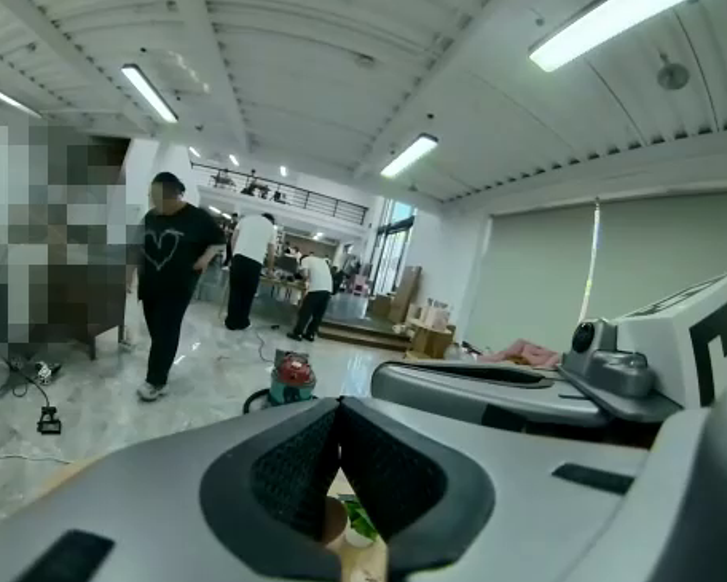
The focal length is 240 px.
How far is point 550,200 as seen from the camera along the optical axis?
249.9 cm

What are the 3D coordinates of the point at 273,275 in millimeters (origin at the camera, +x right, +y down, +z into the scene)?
(-1359, -236, 3488)

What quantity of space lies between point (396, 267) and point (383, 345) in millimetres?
2023

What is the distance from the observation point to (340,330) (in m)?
3.96

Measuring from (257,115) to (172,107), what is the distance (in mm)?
1387

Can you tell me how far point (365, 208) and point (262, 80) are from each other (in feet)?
12.94

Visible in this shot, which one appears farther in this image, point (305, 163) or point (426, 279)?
point (426, 279)

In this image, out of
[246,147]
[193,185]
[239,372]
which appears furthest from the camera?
[193,185]

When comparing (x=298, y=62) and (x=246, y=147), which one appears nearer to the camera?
(x=298, y=62)

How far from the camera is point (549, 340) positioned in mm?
2446

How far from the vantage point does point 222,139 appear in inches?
127.02

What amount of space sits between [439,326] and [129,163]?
5825 millimetres

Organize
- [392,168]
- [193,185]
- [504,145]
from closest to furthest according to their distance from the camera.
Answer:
[504,145]
[392,168]
[193,185]

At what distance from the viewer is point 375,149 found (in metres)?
2.92

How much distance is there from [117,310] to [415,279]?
4.52m

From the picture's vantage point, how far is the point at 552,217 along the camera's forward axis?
2.63 meters

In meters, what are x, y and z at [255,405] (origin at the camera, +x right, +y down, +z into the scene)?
(-0.784, 0.867, 1.610)

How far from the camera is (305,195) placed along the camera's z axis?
5513 millimetres

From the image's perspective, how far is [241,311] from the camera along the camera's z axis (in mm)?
2910

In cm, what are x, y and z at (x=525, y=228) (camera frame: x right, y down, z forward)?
(226.5, -83.7, 301.6)

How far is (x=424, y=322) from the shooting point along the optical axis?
2.95 metres

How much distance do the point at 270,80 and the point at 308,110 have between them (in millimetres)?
606

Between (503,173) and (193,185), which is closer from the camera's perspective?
(503,173)
